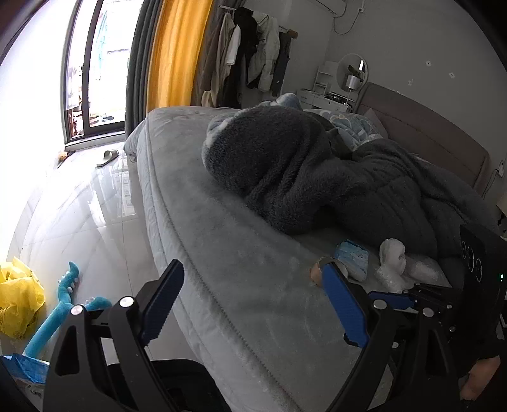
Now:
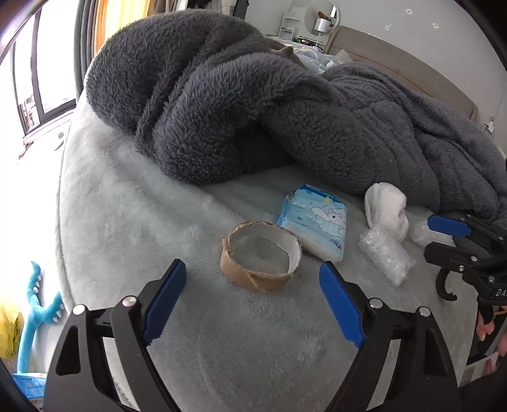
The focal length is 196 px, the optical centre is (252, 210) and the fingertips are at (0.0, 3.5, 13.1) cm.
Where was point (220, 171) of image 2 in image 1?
[305, 229]
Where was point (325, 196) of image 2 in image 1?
[357, 246]
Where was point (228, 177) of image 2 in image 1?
[306, 232]
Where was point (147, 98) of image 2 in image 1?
[262, 175]
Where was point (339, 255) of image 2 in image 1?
[364, 276]
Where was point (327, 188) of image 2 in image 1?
[358, 241]
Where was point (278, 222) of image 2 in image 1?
[335, 258]
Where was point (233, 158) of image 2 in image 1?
[313, 222]
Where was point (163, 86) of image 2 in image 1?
[276, 171]
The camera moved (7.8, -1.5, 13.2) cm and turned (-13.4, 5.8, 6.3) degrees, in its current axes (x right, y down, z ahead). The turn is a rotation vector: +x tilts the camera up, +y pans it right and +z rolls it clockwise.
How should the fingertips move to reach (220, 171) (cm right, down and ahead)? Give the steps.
Same point in image 1: (305, 229)
Lens distortion: small
Without the rotation = (305, 229) rotated by (13.4, -5.8, -6.3) degrees = (284, 178)
Shift in x = 284 - 220 = 64 px
Pixels from centre = 284 - 252 = 32 px
Depth = (focal length × move right - pixels from centre × move ahead) / shift = (196 × 7.8 - 32 × 13.2) / 64 = (1528.8 - 422.4) / 64 = 1106.4 / 64 = 17.3 cm
Right of the camera = (x - centre x) × depth / focal length = (220 - 252) × 17.3 / 196 = -2.8 cm
Down from the camera = (y - centre y) × depth / focal length = (171 - 210) × 17.3 / 196 = -3.4 cm
Offset = (right, down, depth) - fingertips = (-2.8, -3.4, 17.3) - (0.0, 3.5, 13.1) = (-2.8, -6.9, 4.2) cm
Between the fingers? no
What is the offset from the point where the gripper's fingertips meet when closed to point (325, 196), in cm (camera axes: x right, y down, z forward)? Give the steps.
Same point in image 1: (357, 246)
Lens distortion: too large to triangulate
Depth ≈ 17.8 cm
Right of the camera ≈ 7.1 cm
Down from the camera ≈ -1.3 cm
Offset = (right, down, depth) - fingertips = (7.1, -1.3, 17.8) - (0.0, 3.5, 13.1) = (7.1, -4.8, 4.7) cm
Between the fingers? no
